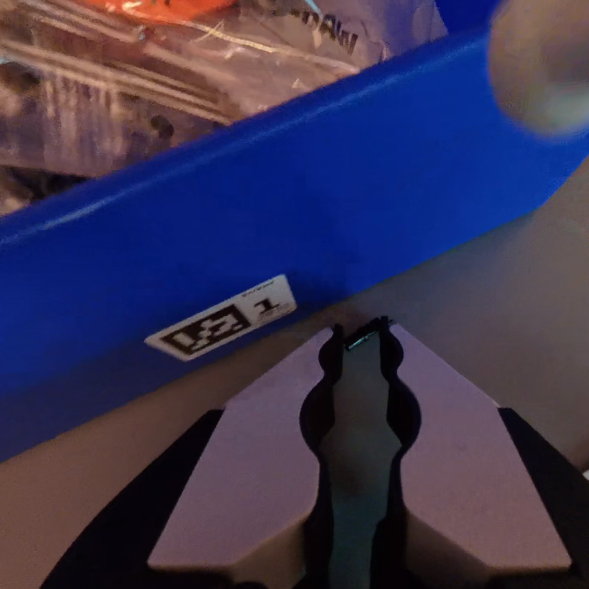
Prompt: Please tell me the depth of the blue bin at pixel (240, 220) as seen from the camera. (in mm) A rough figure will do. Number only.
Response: 81

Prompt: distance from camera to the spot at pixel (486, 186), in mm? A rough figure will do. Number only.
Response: 117

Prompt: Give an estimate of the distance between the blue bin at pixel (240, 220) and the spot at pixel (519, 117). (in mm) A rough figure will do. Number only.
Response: 57

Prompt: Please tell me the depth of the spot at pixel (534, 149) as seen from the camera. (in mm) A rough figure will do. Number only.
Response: 109

